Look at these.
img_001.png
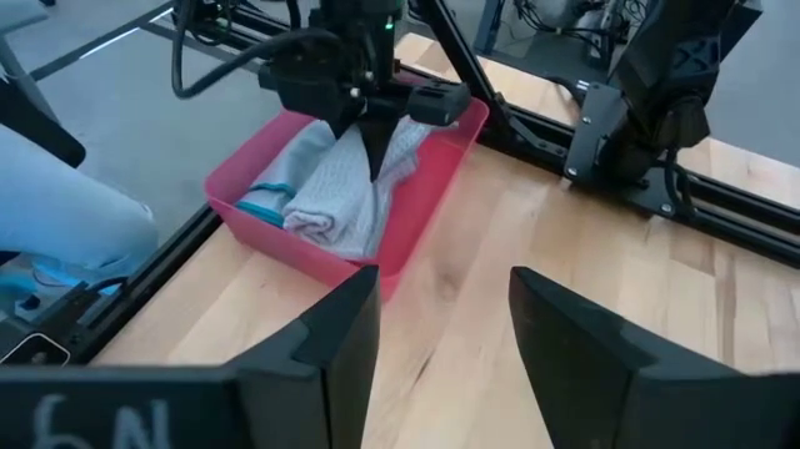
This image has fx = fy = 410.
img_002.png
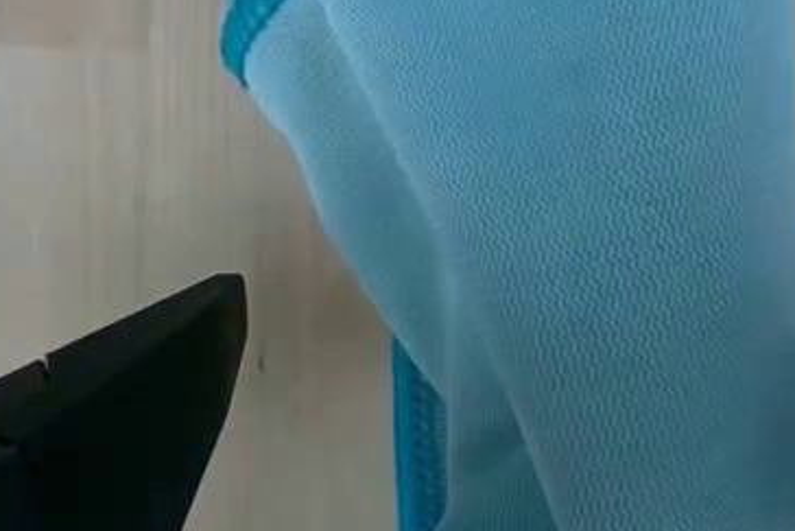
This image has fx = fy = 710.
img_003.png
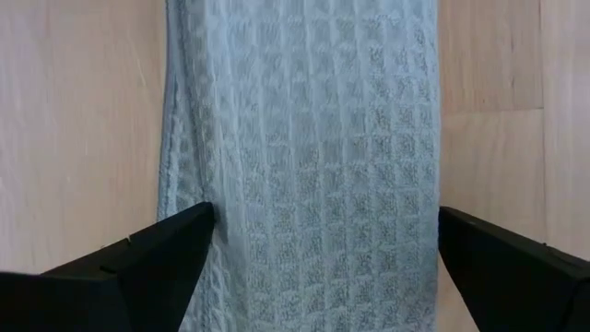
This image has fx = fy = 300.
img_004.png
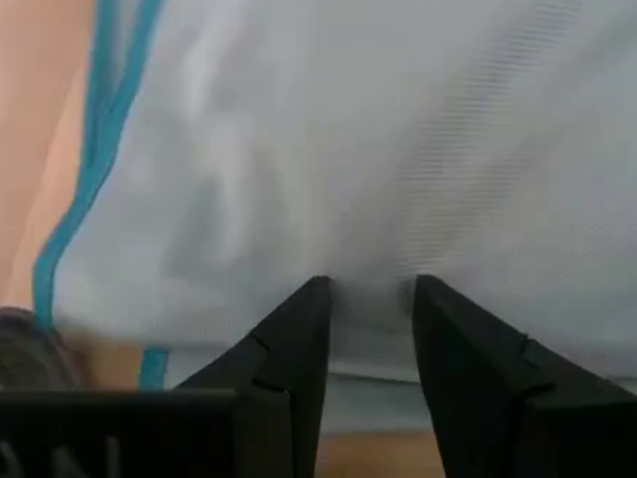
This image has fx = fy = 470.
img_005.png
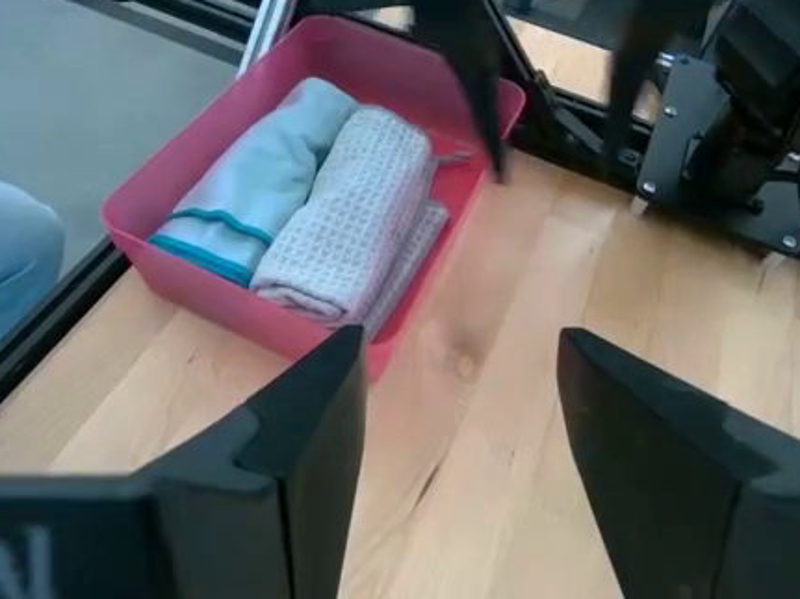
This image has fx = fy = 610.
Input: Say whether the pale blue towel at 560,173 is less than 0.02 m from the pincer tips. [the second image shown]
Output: No.
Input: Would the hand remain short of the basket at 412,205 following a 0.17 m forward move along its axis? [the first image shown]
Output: Yes.
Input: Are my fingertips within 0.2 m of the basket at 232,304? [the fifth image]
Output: No.
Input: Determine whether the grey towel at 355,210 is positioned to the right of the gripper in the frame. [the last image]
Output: No.
